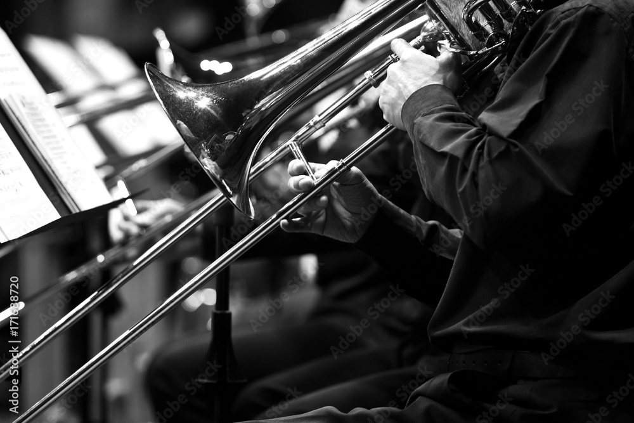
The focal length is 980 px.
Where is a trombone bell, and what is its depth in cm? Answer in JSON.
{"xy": [211, 129], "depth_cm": 111.1}
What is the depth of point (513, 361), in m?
1.069
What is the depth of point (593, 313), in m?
1.040
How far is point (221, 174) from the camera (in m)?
1.112
